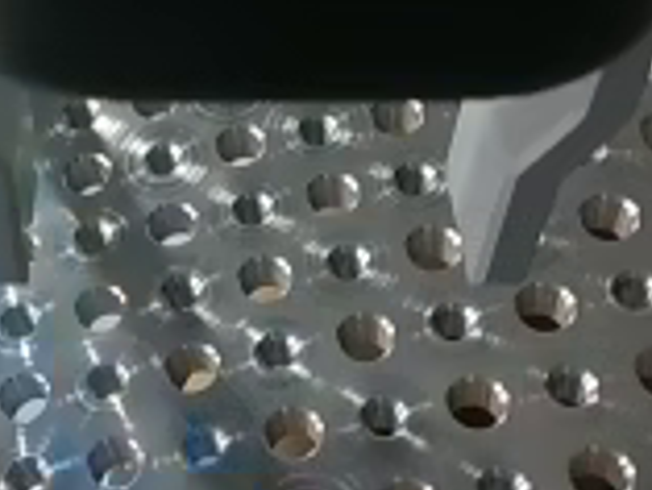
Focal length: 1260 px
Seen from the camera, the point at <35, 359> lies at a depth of 21 cm.
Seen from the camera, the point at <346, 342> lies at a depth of 21 cm.
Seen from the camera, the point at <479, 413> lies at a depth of 20 cm.
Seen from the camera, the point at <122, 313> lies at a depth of 21 cm.
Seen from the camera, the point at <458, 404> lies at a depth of 20 cm.
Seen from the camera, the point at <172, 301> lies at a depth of 21 cm.
